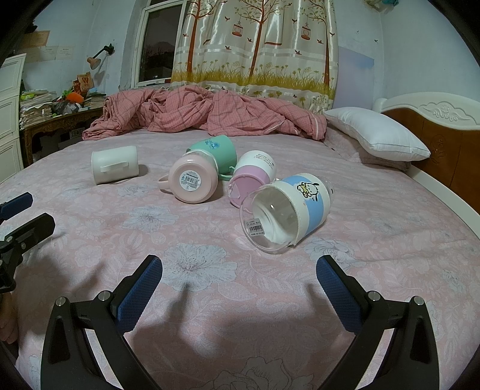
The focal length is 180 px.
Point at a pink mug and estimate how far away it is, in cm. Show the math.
Pixel: (192, 180)
Edges: (175, 161), (211, 195)
Size in pixels = √((211 - 175)² + (195 - 161)²) = 50 px
Actual size ≈ 8.0 cm
Distance from the camera = focal length × actual size / size in pixels = 180 × 8.0 / 50 = 28.8 cm
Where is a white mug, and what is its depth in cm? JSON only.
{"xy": [115, 168], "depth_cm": 31.9}
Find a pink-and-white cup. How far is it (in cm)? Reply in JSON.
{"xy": [253, 175], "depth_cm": 26.6}
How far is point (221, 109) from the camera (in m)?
0.96
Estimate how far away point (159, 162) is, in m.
0.48
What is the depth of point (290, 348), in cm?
9.9
